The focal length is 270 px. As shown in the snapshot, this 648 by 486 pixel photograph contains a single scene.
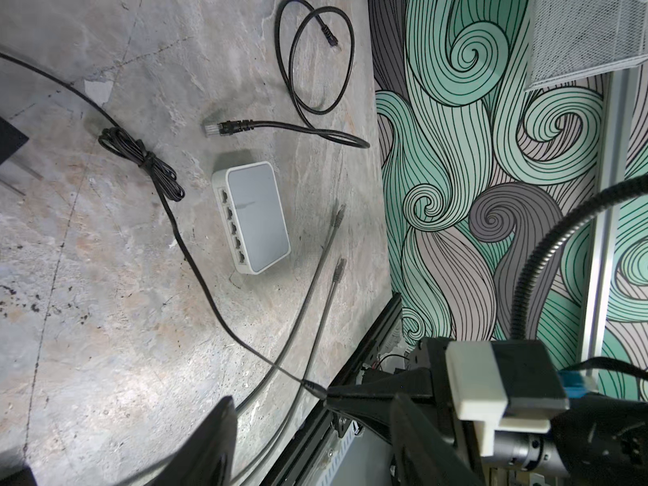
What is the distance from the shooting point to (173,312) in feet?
0.758

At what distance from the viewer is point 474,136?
62.1 centimetres

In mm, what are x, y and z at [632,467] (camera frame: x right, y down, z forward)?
(166, 113, 150)

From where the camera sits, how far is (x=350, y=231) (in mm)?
518

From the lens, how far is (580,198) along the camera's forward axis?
1.837 feet

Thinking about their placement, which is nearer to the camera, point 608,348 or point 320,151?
point 320,151

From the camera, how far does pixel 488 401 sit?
0.133m

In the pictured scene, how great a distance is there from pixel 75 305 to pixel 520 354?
0.879 feet

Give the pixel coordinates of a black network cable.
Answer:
(310, 84)

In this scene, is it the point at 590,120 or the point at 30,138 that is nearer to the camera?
the point at 30,138

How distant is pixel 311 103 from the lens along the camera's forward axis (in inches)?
16.27

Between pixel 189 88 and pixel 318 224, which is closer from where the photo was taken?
pixel 189 88

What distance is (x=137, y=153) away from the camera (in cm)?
20.6

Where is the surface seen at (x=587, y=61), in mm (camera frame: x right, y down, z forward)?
(417, -270, 456)

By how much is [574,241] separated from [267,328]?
2.107 feet

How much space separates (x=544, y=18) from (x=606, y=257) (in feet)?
1.354

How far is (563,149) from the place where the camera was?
554 millimetres

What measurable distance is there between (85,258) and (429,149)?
68.0 centimetres
